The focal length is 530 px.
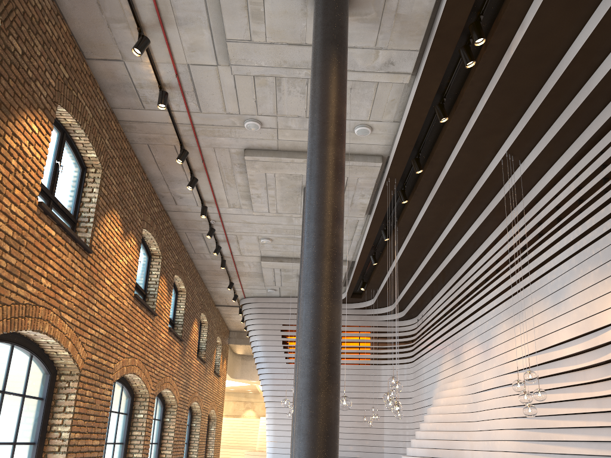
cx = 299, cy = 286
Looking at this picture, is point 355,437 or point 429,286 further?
point 355,437

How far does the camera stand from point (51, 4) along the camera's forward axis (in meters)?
5.98

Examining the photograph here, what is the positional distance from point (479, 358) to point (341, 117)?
264 inches

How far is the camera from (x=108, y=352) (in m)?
8.35

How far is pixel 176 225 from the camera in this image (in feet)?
40.1

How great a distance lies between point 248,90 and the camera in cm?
741

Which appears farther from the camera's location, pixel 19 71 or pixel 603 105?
pixel 603 105

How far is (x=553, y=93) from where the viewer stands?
6349mm

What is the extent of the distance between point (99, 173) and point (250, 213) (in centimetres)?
412

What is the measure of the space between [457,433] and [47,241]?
331 inches

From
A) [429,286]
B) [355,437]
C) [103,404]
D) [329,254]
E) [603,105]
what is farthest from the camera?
[355,437]

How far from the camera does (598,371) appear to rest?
6.61 meters

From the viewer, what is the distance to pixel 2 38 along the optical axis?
16.6 feet

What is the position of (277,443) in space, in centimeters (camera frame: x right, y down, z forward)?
(-70, 509, 1693)

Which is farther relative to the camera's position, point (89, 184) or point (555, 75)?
point (89, 184)

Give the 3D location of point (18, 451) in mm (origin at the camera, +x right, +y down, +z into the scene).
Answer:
(-3451, 2036, 6456)

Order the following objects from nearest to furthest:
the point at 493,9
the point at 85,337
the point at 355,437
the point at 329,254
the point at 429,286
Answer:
the point at 329,254 → the point at 493,9 → the point at 85,337 → the point at 429,286 → the point at 355,437

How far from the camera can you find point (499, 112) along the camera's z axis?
7029 millimetres

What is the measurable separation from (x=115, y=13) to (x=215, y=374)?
50.6ft

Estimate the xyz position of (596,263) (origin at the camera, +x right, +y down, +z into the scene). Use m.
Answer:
(3.59, -0.27, 6.34)

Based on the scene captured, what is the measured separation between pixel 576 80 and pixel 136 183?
22.9 ft

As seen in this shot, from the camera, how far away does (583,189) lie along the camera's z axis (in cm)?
685

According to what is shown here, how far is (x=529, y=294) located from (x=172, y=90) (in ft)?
20.2
